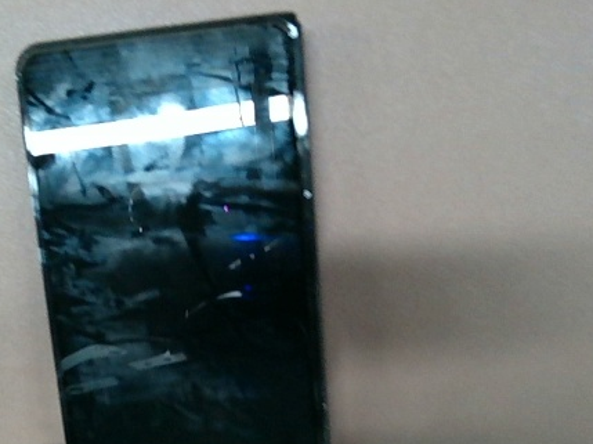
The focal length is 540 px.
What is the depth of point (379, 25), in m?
0.135
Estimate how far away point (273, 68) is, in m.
0.125
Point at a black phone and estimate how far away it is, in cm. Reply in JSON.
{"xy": [167, 133], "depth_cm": 12.9}
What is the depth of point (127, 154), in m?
0.130
